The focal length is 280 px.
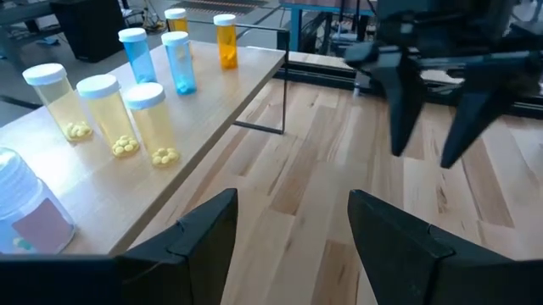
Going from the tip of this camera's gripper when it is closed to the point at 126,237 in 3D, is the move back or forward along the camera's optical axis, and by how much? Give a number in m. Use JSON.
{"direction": "forward", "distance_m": 0.060}

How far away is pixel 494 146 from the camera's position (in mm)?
463

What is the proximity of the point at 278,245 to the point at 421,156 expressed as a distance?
284 millimetres

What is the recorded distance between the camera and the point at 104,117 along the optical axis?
20.8 cm

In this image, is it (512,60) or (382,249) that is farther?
(512,60)

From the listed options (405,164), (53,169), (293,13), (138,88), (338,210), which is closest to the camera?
(138,88)

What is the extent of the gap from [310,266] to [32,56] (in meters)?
3.872

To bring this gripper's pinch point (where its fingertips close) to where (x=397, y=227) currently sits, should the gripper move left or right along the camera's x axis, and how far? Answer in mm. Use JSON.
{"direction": "right", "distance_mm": 23}

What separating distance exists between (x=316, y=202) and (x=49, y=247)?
0.952 ft

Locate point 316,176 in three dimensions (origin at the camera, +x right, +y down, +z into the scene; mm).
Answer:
(64, 33, 411)

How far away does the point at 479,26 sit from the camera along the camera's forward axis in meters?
0.190

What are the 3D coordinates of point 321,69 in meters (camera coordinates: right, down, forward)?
(0.118, -0.209, 0.667)

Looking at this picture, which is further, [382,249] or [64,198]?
[64,198]

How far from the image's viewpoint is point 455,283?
0.054 metres

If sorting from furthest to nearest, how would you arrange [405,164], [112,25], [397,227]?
1. [112,25]
2. [405,164]
3. [397,227]

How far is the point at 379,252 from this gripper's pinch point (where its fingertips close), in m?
0.037

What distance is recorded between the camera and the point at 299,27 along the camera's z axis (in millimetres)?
1582

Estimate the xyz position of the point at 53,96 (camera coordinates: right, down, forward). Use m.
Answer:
(-0.178, -0.048, 0.220)

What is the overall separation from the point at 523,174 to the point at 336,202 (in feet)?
0.977

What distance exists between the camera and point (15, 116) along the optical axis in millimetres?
2001

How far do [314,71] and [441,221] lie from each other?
0.447 metres

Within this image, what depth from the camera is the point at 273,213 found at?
0.360 meters

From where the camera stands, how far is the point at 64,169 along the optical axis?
213 mm

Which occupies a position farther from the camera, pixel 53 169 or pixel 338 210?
pixel 338 210

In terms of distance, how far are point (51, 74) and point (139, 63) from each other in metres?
0.102

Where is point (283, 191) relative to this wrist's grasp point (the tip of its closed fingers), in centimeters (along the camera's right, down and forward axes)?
(0.5, 3.3, 27.9)

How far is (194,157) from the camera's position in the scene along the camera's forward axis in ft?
0.744
